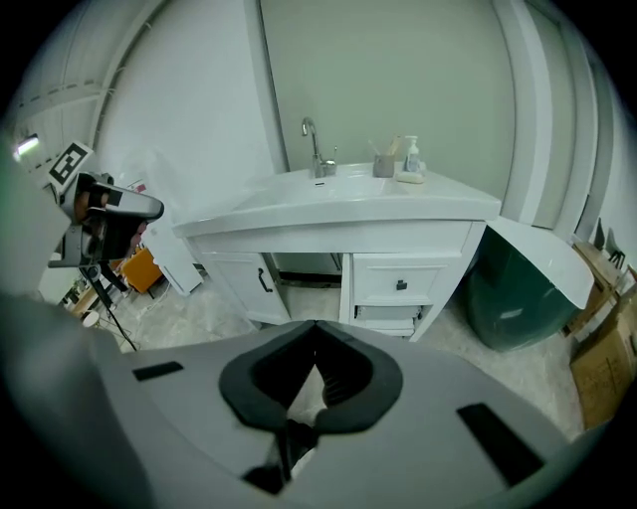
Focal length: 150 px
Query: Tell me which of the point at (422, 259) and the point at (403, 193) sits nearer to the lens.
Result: The point at (422, 259)
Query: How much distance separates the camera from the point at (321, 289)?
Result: About 84.3cm
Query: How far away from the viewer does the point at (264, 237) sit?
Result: About 40.6cm
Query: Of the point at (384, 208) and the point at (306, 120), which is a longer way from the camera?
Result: The point at (306, 120)
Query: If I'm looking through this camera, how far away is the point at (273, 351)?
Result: About 6.4cm
